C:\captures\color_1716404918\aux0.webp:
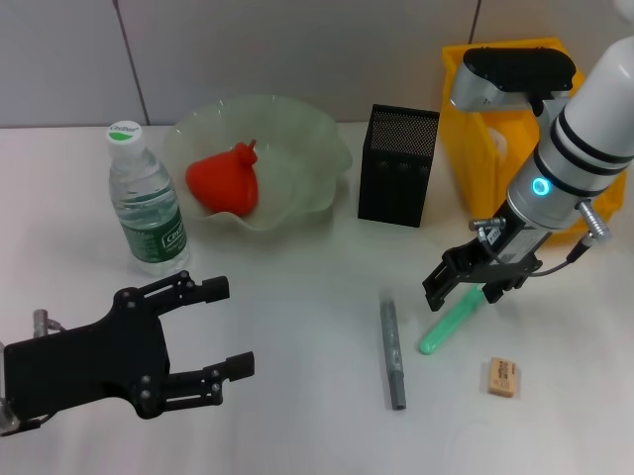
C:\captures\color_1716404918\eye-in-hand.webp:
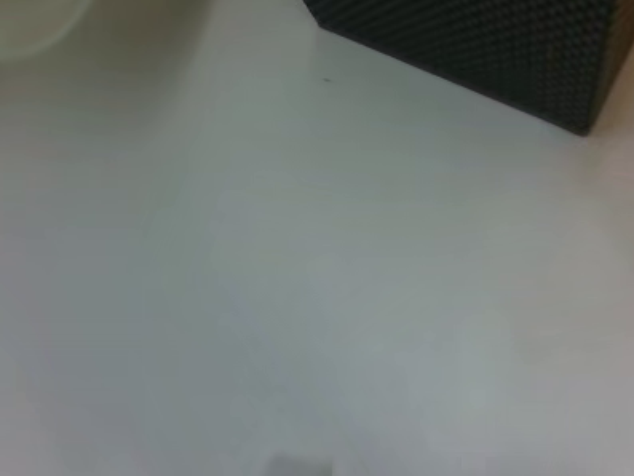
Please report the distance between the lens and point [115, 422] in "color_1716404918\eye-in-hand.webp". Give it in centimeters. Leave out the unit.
23.2

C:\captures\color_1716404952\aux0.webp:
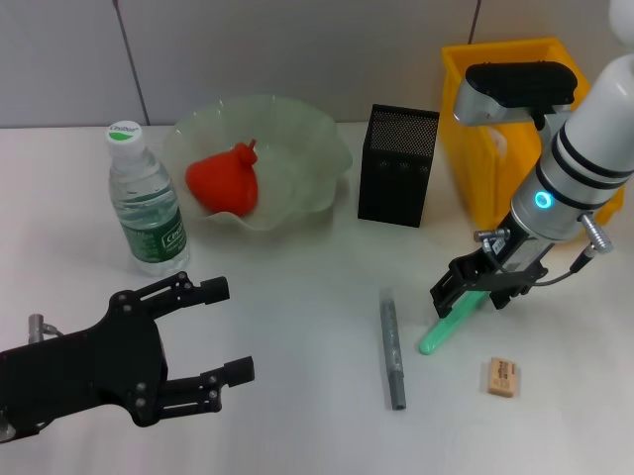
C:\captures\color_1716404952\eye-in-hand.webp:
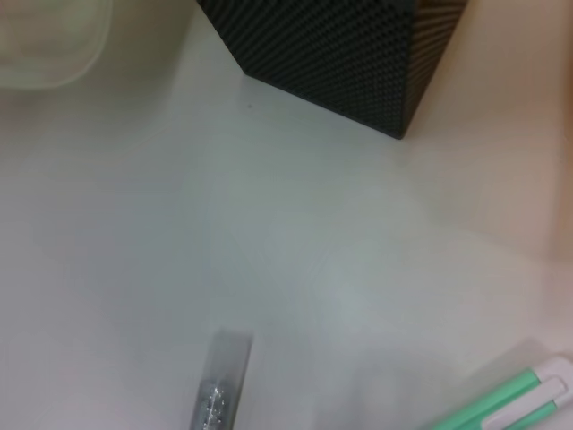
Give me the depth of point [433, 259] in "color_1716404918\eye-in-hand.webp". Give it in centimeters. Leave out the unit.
22.1

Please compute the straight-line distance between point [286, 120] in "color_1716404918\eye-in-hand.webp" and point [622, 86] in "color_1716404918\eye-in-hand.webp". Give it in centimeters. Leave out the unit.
7.8

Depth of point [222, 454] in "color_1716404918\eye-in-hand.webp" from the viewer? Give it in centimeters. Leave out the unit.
22.5

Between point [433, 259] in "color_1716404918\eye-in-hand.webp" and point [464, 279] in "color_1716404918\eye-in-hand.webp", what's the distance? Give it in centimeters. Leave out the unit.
0.8

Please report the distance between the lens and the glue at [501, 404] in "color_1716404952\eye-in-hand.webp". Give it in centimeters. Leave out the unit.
18.2

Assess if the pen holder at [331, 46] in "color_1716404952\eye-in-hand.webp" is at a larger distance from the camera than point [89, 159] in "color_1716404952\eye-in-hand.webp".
No.

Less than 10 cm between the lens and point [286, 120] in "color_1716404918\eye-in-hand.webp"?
No.

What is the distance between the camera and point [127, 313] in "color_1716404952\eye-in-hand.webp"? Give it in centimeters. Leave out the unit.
21.6

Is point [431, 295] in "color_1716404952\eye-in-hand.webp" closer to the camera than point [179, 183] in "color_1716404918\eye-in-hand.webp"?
Yes.

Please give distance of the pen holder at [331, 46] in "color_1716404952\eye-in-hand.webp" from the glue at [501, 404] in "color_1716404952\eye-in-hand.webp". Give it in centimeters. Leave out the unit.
12.9

